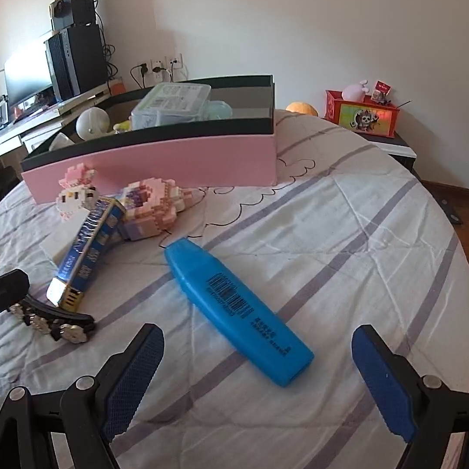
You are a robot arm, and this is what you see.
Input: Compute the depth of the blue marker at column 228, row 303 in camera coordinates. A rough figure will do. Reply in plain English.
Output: Seen from the camera, the blue marker at column 228, row 303 lies at a depth of 0.12 meters.
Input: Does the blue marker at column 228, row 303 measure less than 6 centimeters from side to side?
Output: yes
